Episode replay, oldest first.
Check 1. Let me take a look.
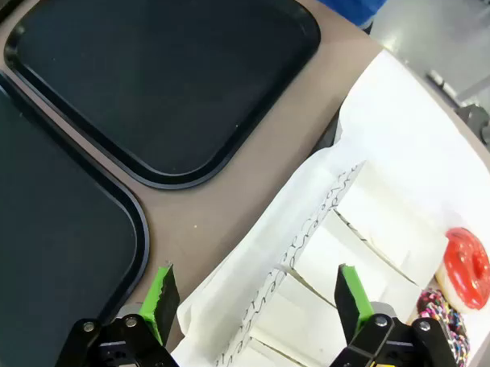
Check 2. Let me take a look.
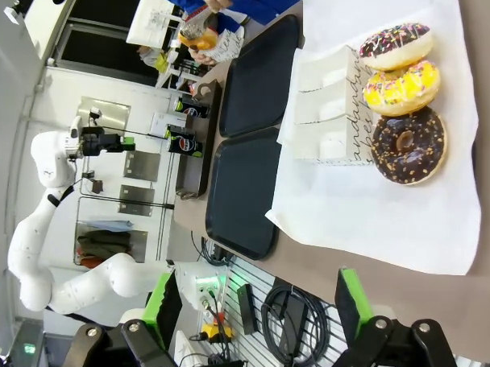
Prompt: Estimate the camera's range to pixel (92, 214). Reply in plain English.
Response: The distance between the lens and pixel (92, 214) is 135.0 inches.

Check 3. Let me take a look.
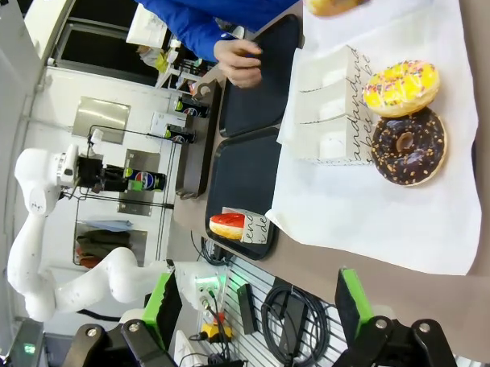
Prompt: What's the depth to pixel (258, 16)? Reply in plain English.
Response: Looking through the camera, pixel (258, 16) is about 27.4 inches away.

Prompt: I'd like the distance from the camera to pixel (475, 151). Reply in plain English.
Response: The distance between the lens and pixel (475, 151) is 9.1 inches.

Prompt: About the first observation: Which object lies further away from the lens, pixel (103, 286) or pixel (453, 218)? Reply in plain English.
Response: Ranking pixel (103, 286) and pixel (453, 218) by depth, the farther comes out as pixel (453, 218).

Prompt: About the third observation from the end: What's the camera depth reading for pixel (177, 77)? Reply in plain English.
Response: From the lens, pixel (177, 77) is about 8.3 inches away.

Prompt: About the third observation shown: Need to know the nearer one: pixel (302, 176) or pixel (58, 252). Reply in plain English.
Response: In the depth comparison of pixel (302, 176) and pixel (58, 252), the closer one is pixel (302, 176).

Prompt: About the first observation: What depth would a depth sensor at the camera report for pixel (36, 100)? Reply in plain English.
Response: The distance between the lens and pixel (36, 100) is 7.9 inches.

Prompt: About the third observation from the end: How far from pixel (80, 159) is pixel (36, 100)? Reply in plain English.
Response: Pixel (36, 100) and pixel (80, 159) are 3.1 inches apart.

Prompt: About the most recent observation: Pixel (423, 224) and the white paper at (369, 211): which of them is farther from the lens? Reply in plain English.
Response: Of pixel (423, 224) and the white paper at (369, 211), the camera is farther from the white paper at (369, 211).

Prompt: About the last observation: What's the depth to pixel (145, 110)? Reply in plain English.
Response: Pixel (145, 110) has a depth from the camera of 142.2 inches.

